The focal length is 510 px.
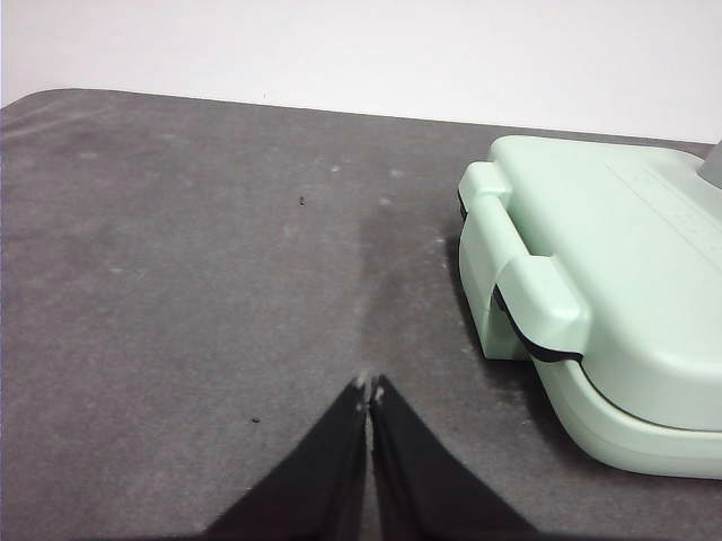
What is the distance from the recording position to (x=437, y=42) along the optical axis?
65.4 centimetres

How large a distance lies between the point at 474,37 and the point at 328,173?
299 millimetres

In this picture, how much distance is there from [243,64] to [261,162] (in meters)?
0.21

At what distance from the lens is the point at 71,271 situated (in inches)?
13.38

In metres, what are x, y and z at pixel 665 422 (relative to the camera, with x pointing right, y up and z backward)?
(0.114, -0.058, -0.199)

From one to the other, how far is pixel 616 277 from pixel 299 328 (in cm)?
17.8

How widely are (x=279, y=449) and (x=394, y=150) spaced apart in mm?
415

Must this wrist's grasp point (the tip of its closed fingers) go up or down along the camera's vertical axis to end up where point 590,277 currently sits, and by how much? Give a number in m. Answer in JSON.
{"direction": "up", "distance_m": 0.027}

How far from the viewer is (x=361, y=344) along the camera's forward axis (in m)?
0.31

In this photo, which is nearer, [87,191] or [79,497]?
[79,497]

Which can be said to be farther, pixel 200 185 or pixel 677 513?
pixel 200 185

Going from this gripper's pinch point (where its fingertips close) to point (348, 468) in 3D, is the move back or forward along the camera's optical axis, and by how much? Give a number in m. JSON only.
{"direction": "back", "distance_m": 0.037}

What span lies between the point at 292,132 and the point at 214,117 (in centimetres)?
10.0

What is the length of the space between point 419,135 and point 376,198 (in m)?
0.20

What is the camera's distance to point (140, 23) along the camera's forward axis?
0.62 m

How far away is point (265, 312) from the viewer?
32.3 centimetres

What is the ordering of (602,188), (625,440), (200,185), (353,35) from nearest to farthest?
(625,440)
(602,188)
(200,185)
(353,35)

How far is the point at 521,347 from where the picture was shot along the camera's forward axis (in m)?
0.29

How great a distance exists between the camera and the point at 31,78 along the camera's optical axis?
0.65 m

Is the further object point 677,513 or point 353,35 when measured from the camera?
point 353,35

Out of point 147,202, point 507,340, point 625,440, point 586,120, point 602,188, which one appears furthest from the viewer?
point 586,120

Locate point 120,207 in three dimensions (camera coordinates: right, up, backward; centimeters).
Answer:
(-20.1, 5.1, -41.4)

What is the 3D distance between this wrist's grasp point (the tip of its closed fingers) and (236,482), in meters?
0.14

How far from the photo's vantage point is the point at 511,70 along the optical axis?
678 mm

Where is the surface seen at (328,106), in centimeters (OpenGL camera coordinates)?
(-5.5, 22.2, -69.0)

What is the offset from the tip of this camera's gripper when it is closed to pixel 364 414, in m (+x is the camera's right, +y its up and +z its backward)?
(-0.002, 0.001, 0.021)

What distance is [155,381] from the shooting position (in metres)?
0.27
